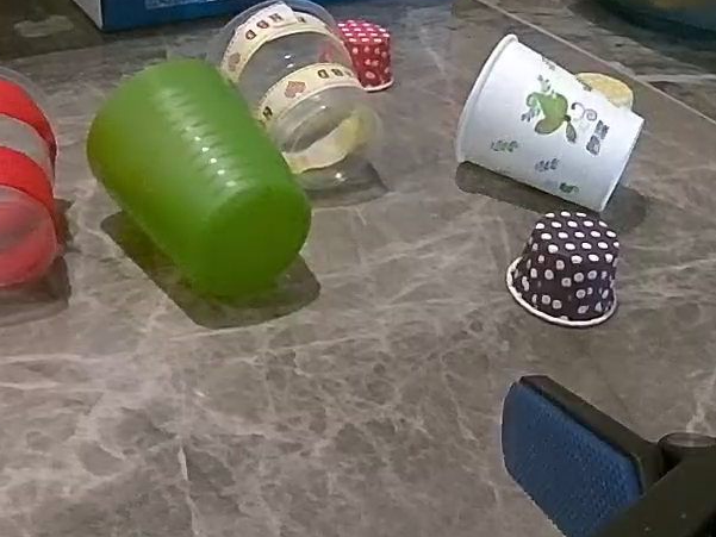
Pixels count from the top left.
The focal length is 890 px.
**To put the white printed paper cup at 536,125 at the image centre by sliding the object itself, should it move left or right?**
left

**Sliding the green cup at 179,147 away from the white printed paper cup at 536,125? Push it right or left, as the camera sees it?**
left

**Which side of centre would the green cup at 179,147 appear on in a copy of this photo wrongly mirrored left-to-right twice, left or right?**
left

